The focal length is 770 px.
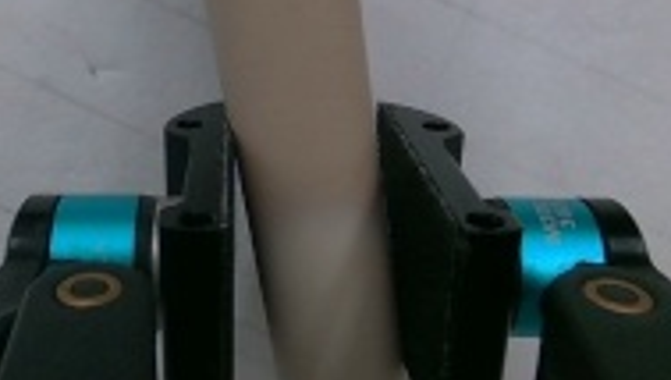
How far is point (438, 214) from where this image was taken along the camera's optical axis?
3.05 inches

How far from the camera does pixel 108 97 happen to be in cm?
11.9

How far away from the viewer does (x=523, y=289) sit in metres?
0.076

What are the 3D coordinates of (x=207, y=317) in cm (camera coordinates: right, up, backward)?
(-1.2, -1.2, -7.1)

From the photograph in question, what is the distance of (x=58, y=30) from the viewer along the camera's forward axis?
0.118 meters

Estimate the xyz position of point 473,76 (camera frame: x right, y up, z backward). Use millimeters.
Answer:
(22, 18, -127)

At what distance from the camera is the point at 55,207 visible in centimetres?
7.5

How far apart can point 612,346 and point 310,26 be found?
4.1cm

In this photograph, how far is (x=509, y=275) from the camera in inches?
2.90

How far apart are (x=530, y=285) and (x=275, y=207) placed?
27 mm

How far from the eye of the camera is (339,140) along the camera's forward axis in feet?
0.268

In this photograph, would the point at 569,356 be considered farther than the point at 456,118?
No

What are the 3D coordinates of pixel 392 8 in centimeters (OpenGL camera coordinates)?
(0.9, 2.9, -12.5)

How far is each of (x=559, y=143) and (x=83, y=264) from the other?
0.277ft

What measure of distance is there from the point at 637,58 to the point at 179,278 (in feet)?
0.301

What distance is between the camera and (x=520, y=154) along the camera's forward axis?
0.128 metres

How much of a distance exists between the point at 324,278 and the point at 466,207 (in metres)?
0.017

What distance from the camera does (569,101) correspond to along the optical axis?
129 millimetres

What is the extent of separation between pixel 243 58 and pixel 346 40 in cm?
1.1
